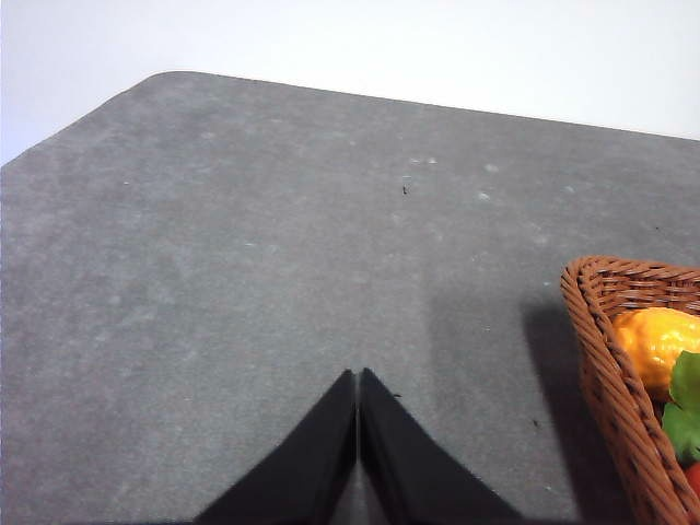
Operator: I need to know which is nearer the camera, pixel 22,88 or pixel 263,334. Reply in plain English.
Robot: Pixel 263,334 is in front.
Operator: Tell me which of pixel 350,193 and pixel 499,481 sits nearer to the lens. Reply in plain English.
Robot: Pixel 499,481 is closer to the camera.
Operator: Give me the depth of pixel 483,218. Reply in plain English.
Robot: Roughly 45.5 centimeters.
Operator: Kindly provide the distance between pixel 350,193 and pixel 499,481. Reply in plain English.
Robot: Around 29.4 centimeters.
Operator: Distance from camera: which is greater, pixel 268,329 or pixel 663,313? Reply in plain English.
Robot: Pixel 268,329 is farther.
